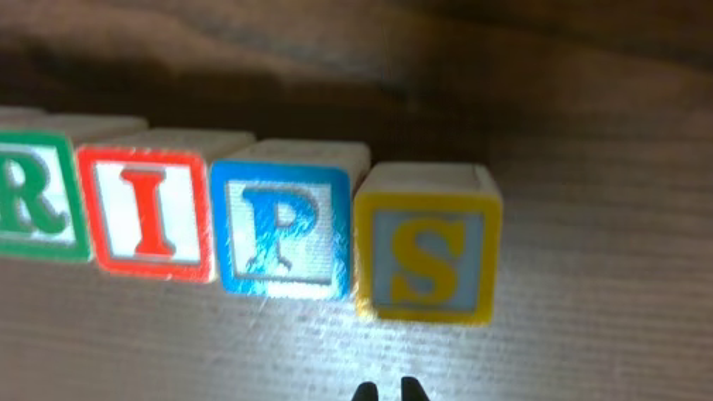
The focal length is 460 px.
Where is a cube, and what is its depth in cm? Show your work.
Position in the image: (429, 204)
Edges: (356, 240), (497, 245)
Size in pixels = √((497 - 356)² + (245 - 240)²) = 141 px
True size ≈ 2.8 cm
Depth = focal length · true size / size in pixels = 460 · 2.8 / 141 = 9.1 cm
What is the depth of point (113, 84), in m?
0.121
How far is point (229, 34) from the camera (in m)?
0.113
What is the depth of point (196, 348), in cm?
14.9
